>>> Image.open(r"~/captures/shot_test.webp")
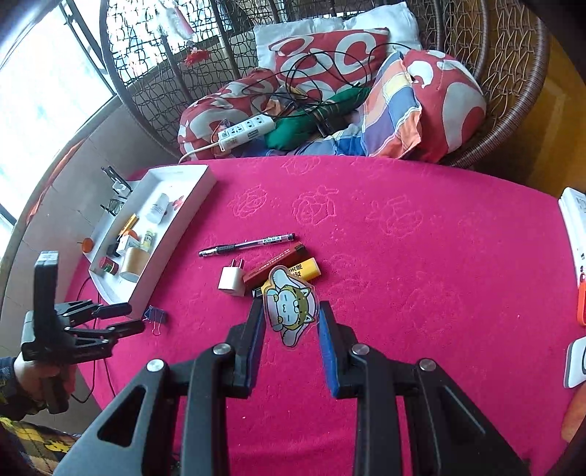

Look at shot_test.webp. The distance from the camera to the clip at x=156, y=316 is 270 millimeters.
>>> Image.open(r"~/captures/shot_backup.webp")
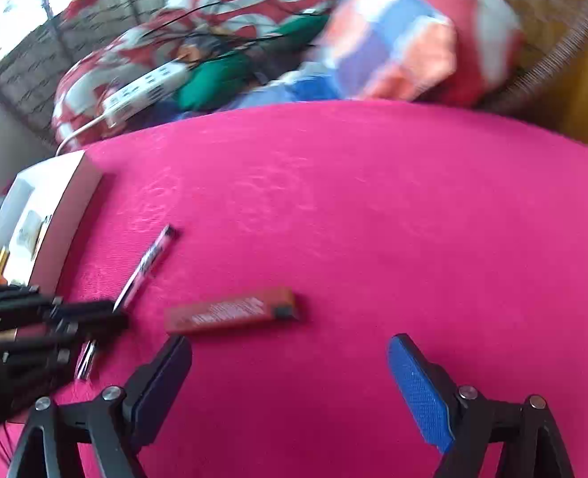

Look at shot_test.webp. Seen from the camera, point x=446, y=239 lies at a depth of 210 millimeters.
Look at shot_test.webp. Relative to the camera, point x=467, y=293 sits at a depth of 175 millimeters.
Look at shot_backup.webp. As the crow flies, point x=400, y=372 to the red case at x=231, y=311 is 93 millimeters.
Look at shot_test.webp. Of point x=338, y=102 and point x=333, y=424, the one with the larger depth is point x=338, y=102.
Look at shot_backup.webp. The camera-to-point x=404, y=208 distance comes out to 164 millimeters.
